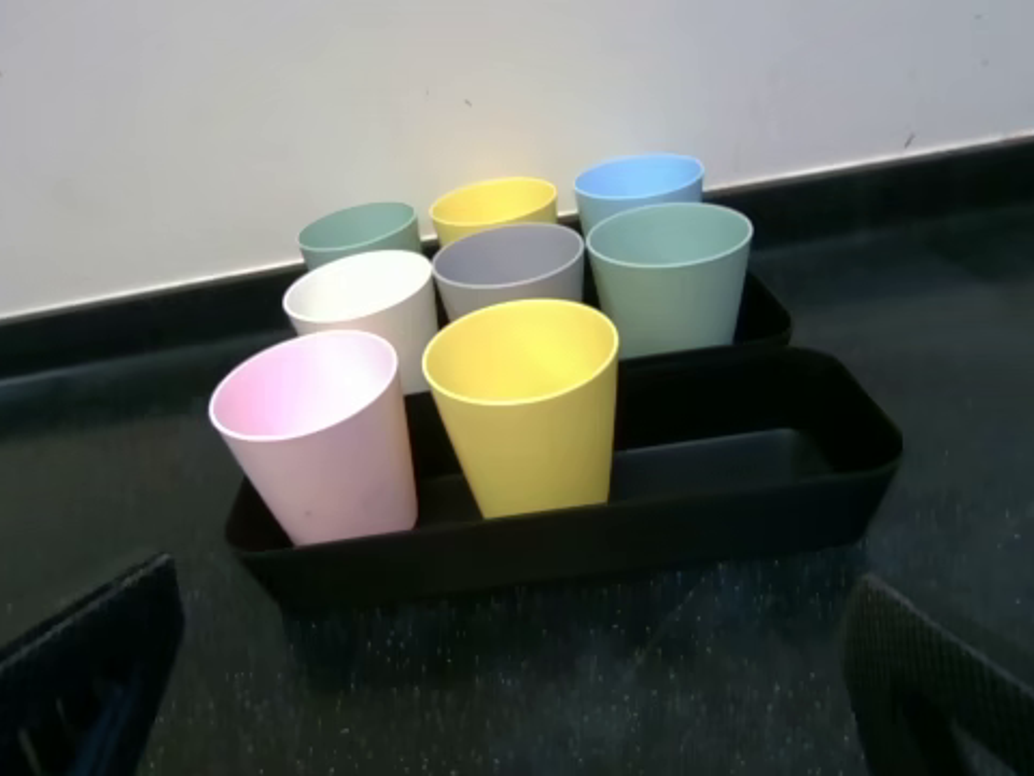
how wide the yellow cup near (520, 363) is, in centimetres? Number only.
6.3

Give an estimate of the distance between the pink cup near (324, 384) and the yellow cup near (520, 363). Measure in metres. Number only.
0.084

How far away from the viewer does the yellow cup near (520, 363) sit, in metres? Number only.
0.299

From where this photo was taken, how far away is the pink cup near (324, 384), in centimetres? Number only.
30.0

